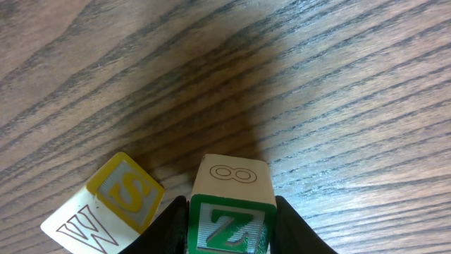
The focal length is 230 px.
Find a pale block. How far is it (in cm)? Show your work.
Pixel: (232, 204)
Opposite edges: (190, 203), (276, 208)
Apparent size = sqrt((276 - 190)^2 + (208 - 203)^2) = 86 px
Real size: about 3.0 cm
Distance = focal length * real size / apparent size = 230 * 3.0 / 86 = 8.0 cm
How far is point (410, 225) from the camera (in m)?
0.11
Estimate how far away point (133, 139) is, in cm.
10.6
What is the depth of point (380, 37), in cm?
8.5
